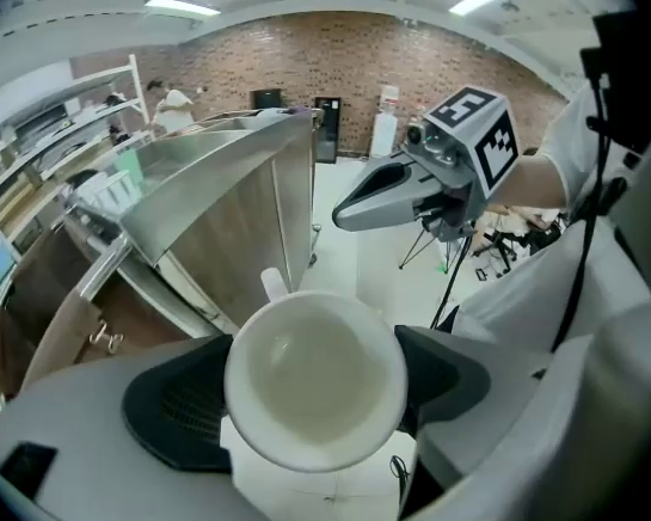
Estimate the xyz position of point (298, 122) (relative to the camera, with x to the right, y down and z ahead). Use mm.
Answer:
(-86, -457, 493)

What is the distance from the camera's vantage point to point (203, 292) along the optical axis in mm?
298

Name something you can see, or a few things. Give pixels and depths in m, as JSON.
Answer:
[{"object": "white cup", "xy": [314, 375], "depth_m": 0.092}]

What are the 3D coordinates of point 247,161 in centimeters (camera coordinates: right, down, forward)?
(-16.3, -20.7, 32.5)

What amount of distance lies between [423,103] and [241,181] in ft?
11.209

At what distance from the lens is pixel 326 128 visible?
228.6cm

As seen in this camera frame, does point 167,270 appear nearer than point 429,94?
Yes

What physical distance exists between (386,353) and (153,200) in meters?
0.282

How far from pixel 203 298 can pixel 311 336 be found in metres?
0.304

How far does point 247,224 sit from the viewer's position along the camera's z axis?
40.0 cm

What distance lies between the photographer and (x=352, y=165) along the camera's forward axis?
2.679 m

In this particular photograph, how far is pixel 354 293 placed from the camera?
4.188ft

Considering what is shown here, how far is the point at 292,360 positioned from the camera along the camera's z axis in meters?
0.095

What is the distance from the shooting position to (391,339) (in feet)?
0.311

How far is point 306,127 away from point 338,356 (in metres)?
0.743

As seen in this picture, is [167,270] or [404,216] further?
[167,270]

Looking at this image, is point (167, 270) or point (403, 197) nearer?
point (403, 197)

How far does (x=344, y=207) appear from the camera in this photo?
17.4 centimetres
